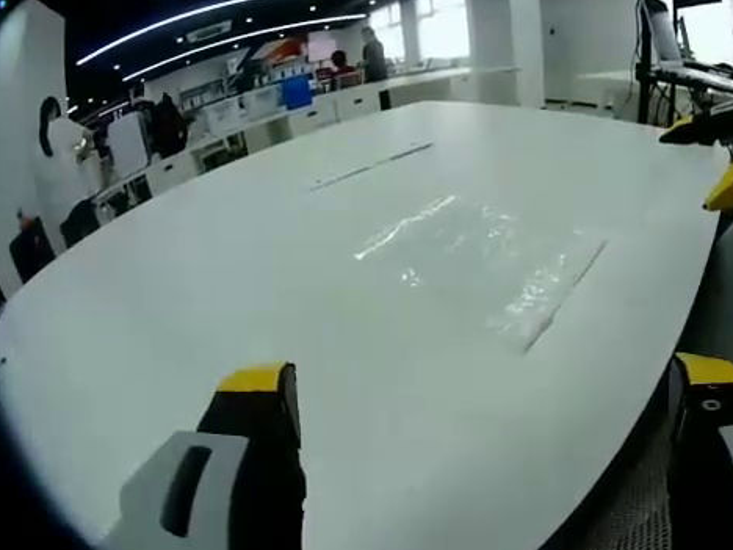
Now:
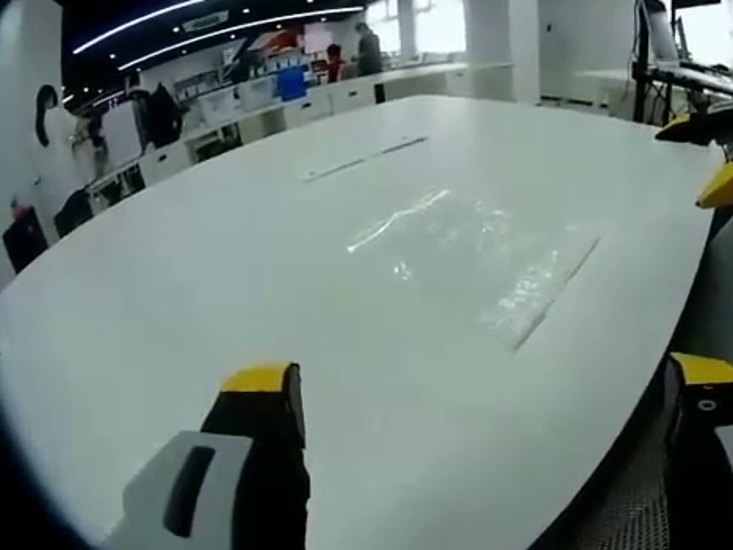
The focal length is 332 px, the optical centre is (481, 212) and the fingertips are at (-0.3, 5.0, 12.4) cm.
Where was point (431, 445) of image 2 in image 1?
[438, 452]
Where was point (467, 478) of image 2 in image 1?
[475, 484]
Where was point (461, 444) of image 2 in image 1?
[468, 450]
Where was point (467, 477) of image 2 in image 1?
[475, 483]
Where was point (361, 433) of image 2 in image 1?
[367, 439]
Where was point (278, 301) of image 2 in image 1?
[284, 308]
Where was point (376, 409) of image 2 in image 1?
[382, 416]
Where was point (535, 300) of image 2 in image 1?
[542, 304]
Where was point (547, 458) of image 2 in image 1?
[555, 462]
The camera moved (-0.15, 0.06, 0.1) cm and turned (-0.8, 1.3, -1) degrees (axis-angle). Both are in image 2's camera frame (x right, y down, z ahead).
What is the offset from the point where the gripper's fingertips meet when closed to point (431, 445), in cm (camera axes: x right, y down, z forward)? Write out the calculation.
In image 1: (438, 452)
Lens distortion: too large to triangulate
Estimated depth ≈ 15.6 cm
Right of the camera ≈ -2.9 cm
Down from the camera ≈ 13.5 cm
From the fingertips = (right, down, depth) − fingertips = (-2.9, 13.5, 15.6) − (-0.3, 5.0, 12.4) = (-2.6, 8.5, 3.2) cm
Would closing now pinch that exact spot? no
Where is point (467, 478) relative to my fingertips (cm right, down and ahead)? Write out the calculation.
In image 1: (475, 484)
Lens distortion: too large to triangulate
Estimated depth ≈ 13.7 cm
Right of the camera ≈ -0.7 cm
Down from the camera ≈ 14.5 cm
From the fingertips = (right, down, depth) − fingertips = (-0.7, 14.5, 13.7) − (-0.3, 5.0, 12.4) = (-0.4, 9.5, 1.3) cm
Would closing now pinch that exact spot? no
